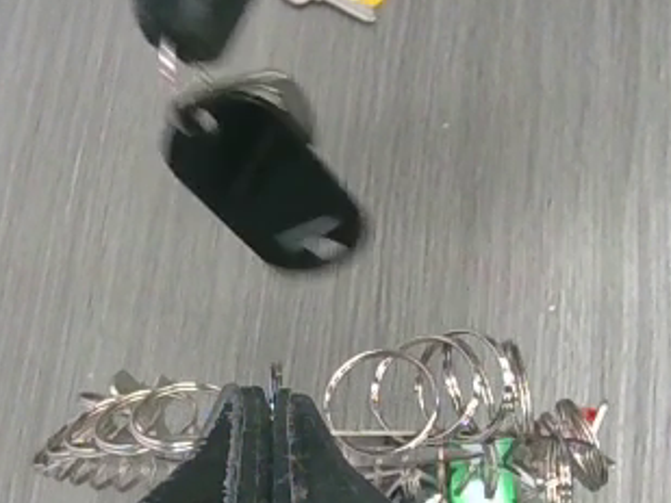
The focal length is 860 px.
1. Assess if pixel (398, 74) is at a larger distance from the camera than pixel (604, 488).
Yes
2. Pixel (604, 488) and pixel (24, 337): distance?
Looks like 0.255 meters.
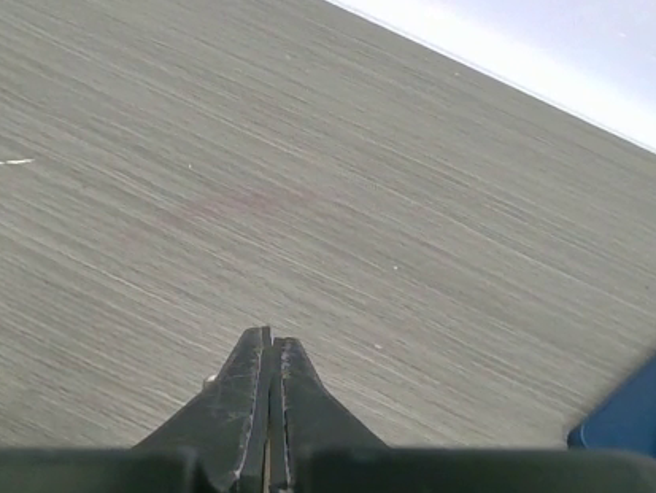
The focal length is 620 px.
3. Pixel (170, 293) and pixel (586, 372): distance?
Looks like 0.270 meters.
